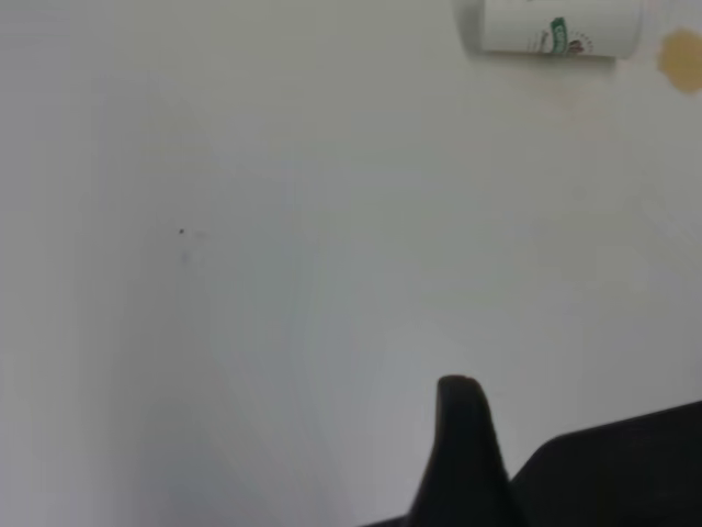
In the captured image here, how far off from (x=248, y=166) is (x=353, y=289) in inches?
5.20

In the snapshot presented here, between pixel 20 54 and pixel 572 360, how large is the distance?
50.6 cm

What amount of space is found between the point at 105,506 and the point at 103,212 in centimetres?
21.4

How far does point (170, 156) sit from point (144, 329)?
142mm

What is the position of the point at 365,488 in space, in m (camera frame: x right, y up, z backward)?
(0.005, -0.146, -0.456)

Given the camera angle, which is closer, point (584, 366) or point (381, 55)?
point (584, 366)

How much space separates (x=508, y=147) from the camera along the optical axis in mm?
548

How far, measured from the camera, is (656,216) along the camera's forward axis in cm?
53.1

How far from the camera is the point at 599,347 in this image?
19.49 inches

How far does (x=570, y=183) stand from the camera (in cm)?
53.9

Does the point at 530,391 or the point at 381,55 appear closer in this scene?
the point at 530,391

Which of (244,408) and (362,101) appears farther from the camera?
(362,101)

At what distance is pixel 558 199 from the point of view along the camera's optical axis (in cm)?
53.4

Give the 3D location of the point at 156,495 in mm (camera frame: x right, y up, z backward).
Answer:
(-134, -149, -450)

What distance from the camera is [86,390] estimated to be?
0.47 metres

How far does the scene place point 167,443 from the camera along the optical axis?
1.515 ft

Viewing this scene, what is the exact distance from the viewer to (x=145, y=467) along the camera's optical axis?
456mm

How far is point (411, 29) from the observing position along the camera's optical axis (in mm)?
585

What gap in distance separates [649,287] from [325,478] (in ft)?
0.92

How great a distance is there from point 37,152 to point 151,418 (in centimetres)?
23.3

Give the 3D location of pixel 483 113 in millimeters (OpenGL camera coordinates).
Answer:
(103, 131, -558)
